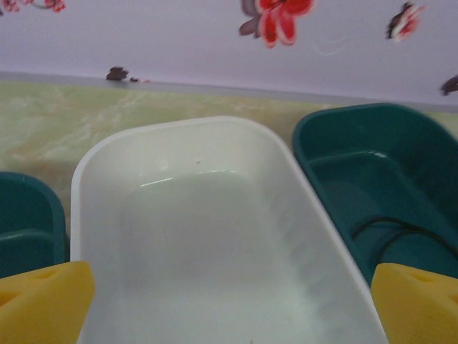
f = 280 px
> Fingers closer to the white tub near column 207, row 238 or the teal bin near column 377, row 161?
The white tub.
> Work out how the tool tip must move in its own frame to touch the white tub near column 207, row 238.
Left 0.022 m, down 0.095 m, forward 0.114 m.
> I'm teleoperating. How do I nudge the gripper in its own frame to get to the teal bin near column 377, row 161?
Right 0.162 m, down 0.071 m, forward 0.215 m.
